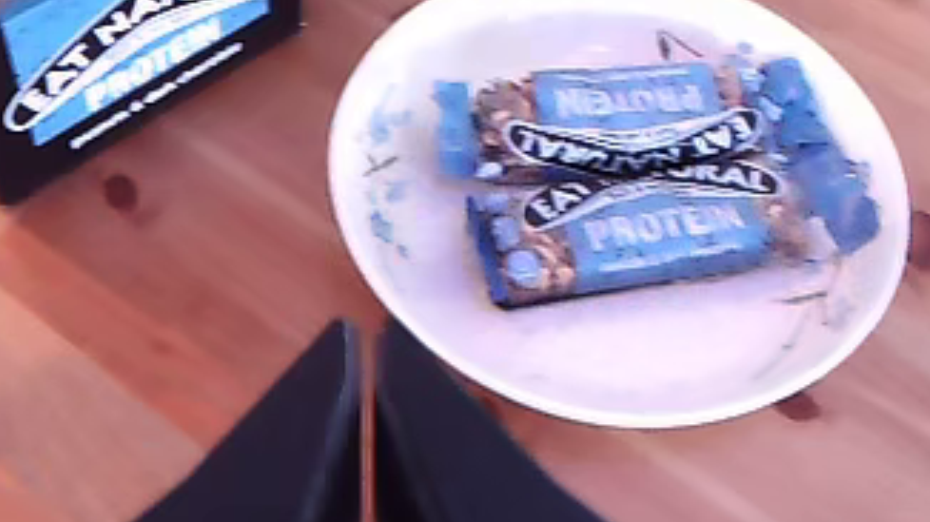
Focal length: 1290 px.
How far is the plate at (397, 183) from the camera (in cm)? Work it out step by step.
True span: about 19.3 cm
Edge pixels: (332, 195), (905, 195)
Span in the image = 905 - 332 = 573 px
Distance = focal length * true span / span in the image = 1290 * 19.3 / 573 = 43.5 cm
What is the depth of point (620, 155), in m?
0.452
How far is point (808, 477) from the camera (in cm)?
41.0
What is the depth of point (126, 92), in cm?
47.2
